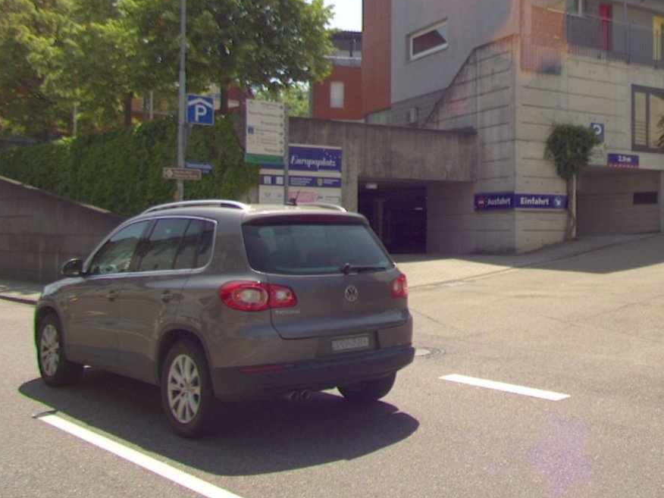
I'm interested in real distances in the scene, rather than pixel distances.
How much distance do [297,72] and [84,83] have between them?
8137 mm

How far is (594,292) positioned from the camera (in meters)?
12.6

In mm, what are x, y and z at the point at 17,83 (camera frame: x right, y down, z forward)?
(-11778, -6207, 31047)

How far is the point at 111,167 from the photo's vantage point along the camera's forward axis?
24.2m

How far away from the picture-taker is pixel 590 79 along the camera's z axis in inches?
854

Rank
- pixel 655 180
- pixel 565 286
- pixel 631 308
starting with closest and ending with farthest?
pixel 631 308 < pixel 565 286 < pixel 655 180

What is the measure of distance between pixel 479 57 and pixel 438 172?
369 cm

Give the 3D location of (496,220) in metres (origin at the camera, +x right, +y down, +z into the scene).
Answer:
(4.78, -0.80, 21.42)

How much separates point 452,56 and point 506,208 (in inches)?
285

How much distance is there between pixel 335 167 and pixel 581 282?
27.4 feet

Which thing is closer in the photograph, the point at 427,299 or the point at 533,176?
the point at 427,299

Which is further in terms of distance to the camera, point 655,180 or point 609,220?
point 609,220

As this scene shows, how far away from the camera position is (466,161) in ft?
72.6

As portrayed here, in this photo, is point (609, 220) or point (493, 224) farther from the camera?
point (609, 220)

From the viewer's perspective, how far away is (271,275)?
4850 millimetres

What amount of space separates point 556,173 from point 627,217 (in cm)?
577

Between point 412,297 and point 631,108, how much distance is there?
20.2 meters

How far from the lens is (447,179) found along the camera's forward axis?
21.8m

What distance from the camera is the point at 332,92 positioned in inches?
2133

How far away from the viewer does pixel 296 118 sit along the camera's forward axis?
65.4 ft

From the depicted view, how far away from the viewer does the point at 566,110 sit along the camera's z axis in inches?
840

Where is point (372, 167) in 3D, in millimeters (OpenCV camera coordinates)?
(1171, -2181, 20831)

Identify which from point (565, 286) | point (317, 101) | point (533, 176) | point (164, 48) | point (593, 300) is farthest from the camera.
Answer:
point (317, 101)
